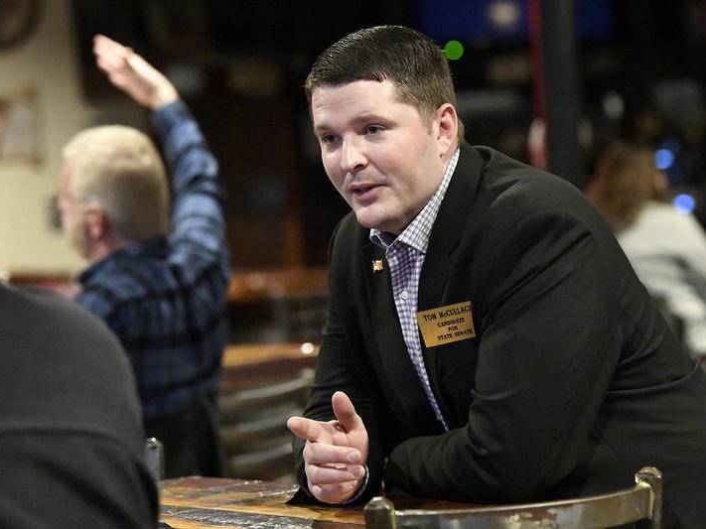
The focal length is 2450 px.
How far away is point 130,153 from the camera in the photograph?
6696 millimetres

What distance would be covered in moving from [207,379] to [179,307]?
30 cm

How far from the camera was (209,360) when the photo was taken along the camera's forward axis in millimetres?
6905

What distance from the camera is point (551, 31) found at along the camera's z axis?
22.6 feet

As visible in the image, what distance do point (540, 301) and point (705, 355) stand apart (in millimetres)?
6780

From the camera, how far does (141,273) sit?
6.62 m

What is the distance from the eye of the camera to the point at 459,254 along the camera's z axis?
4120 millimetres

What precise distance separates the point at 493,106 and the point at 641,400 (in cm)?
1836

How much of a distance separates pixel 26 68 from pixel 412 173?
43.1ft

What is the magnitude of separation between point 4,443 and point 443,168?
2.27 m

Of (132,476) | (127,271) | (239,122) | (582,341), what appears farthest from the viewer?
(239,122)

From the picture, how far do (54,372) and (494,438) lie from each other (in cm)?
172

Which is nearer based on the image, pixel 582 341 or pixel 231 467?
pixel 582 341

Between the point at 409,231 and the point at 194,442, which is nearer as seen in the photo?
the point at 409,231

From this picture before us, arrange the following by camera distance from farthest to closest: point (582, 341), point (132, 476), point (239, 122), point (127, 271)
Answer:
point (239, 122), point (127, 271), point (582, 341), point (132, 476)

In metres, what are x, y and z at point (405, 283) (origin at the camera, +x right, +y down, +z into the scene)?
(0.09, 0.03, 4.35)

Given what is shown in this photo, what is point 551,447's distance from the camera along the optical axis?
149 inches

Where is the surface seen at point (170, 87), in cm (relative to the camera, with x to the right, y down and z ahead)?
(-53, -51, 711)

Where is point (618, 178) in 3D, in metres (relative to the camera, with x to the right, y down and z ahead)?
(1.15, -0.37, 10.59)

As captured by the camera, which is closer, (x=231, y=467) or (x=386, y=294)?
(x=386, y=294)

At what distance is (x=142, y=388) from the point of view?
6629 millimetres

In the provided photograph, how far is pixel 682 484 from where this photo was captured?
3.97 m

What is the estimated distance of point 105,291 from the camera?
6481mm
